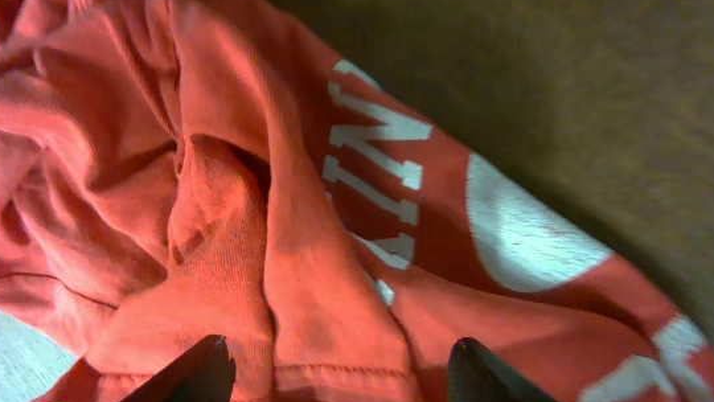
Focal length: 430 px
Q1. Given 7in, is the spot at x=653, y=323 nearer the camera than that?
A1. yes

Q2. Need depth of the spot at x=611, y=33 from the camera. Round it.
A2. 5in

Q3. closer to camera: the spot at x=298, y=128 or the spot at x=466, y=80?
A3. the spot at x=298, y=128

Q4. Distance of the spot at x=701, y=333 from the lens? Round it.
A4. 5in

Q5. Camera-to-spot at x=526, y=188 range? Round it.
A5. 6in

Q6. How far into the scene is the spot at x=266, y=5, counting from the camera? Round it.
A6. 6in

